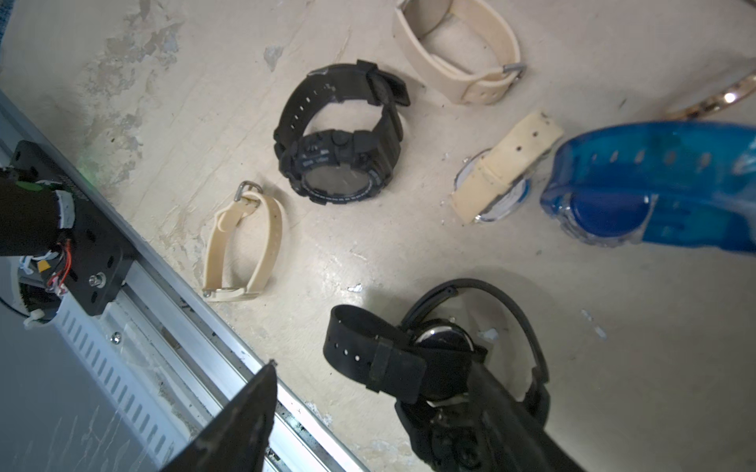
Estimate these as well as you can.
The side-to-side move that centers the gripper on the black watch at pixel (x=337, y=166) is 1.9 centimetres left.
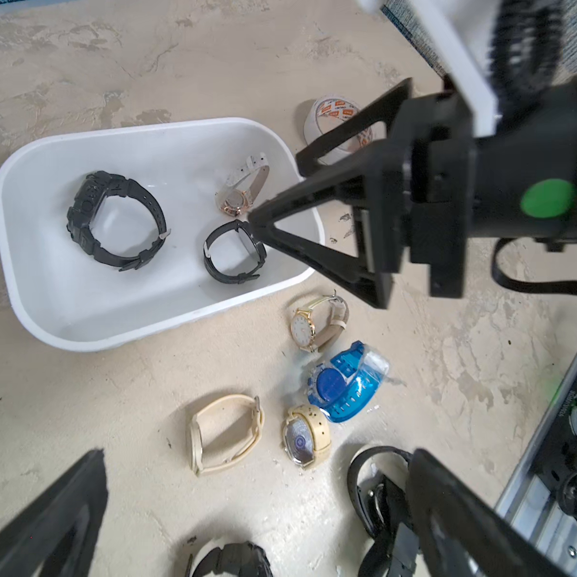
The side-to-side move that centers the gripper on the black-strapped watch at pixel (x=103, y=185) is 13.0 centimetres left.
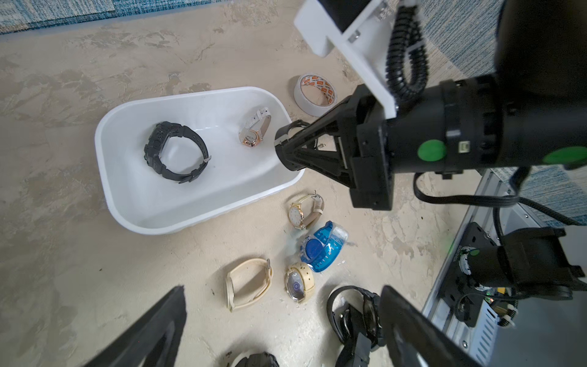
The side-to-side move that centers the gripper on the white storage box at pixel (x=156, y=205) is 16.9 centimetres left.
